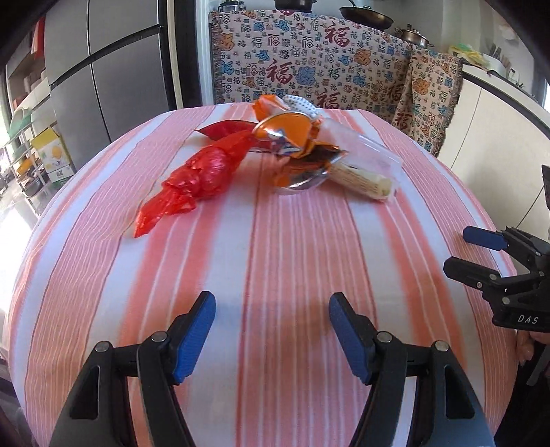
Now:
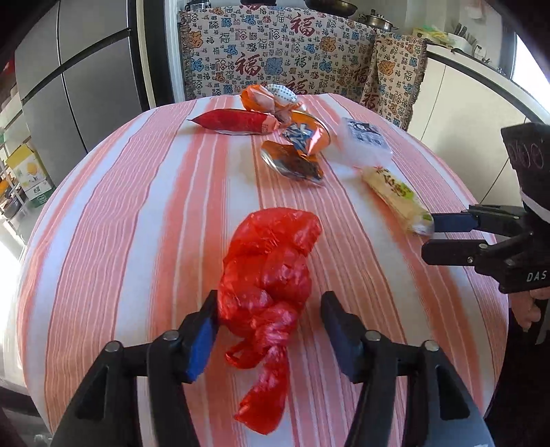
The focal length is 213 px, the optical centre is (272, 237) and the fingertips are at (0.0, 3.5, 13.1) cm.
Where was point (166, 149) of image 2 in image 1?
[169, 160]
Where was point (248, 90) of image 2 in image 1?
[261, 102]
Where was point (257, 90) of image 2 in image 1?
[271, 102]
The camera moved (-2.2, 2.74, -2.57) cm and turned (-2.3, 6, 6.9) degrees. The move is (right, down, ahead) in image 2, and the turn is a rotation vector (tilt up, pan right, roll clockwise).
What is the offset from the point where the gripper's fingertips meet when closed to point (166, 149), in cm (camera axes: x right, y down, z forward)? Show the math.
Same point in image 1: (169, 160)
Lens distortion: large, but it mostly cancels out here
With the camera's turn undone = (169, 160) rotated by (2.3, -6, -6.9) degrees = (128, 160)
Disparity in x = 128 − 166 = -38 px
Pixels from centre = 128 − 272 = -144 px
Depth = (focal length × move right − pixels from centre × move ahead) ÷ disparity = (213 × (-2.2) − (-144) × (-2.57)) ÷ (-38) = (-468.6 − 370.08) ÷ (-38) = -838.68 ÷ (-38) = 22.1 cm
Right of the camera ≈ -12.9 cm
Down from the camera ≈ -10.8 cm
Offset = (right, down, depth) − fingertips = (-12.9, -10.8, 22.1) − (0.0, 3.5, 13.1) = (-12.9, -14.3, 9.0) cm
Between the fingers? no
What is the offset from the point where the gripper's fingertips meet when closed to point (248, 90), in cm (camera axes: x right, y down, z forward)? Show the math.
Same point in image 1: (261, 102)
Lens distortion: large, but it mostly cancels out here
With the camera's turn undone = (261, 102) rotated by (2.3, -6, -6.9) degrees = (220, 91)
Disparity in x = 220 − 248 = -28 px
Pixels from centre = 220 − 272 = -52 px
Depth = (focal length × move right − pixels from centre × move ahead) ÷ disparity = (213 × (-2.2) − (-52) × (-2.57)) ÷ (-28) = (-468.6 − 133.64) ÷ (-28) = -602.24 ÷ (-28) = 21.5 cm
Right of the camera ≈ -2.9 cm
Down from the camera ≈ -18.1 cm
Offset = (right, down, depth) − fingertips = (-2.9, -18.1, 21.5) − (0.0, 3.5, 13.1) = (-2.9, -21.6, 8.4) cm
Between the fingers? no
